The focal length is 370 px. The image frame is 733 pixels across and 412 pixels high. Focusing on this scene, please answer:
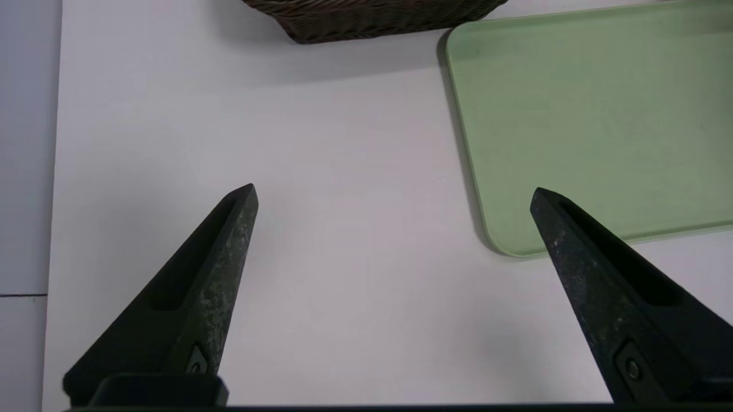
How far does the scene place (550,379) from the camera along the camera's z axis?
336 millimetres

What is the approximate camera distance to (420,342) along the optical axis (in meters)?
0.342

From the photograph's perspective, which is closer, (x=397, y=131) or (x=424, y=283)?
(x=424, y=283)

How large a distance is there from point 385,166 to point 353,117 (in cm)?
6.5

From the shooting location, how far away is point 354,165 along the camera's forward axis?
15.07 inches

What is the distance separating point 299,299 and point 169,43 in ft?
1.063

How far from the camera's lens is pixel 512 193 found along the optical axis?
14.81 inches

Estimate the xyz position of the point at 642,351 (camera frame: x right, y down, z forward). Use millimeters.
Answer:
(56, 29, 74)

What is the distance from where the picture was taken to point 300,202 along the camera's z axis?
14.66 inches

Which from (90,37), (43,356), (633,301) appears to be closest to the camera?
(633,301)

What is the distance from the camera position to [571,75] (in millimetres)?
410

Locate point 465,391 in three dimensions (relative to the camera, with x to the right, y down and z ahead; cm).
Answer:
(9.0, 16.6, 33.2)

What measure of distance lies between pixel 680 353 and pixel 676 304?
0.015 meters

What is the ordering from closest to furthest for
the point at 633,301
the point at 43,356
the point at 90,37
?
the point at 633,301 → the point at 43,356 → the point at 90,37

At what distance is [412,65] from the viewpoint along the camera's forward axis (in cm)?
41.3

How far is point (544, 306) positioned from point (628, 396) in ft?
0.985

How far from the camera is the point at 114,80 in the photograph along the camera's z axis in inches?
15.83

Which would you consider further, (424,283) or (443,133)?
(443,133)

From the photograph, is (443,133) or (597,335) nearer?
(597,335)

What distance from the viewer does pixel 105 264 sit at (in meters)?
0.354

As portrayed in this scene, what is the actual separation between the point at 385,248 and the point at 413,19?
0.807 feet

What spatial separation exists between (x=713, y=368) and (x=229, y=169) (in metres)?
0.381

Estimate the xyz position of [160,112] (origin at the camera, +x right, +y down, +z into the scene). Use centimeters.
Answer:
(-22.1, -10.3, 39.4)
